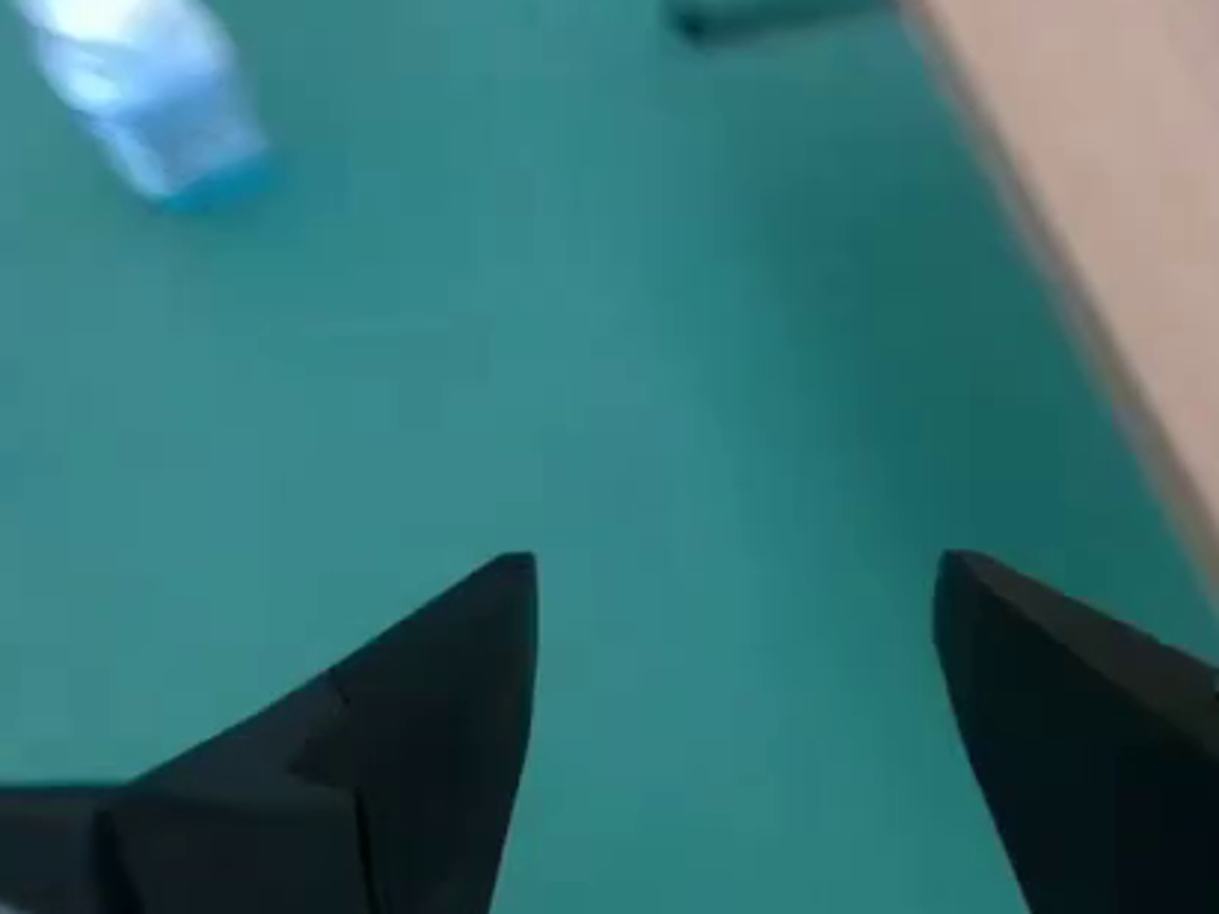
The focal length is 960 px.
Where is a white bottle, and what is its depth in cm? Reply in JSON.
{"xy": [134, 48], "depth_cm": 28.2}
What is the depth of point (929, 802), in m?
0.30
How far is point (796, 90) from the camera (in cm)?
39.4
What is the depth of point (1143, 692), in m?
0.07
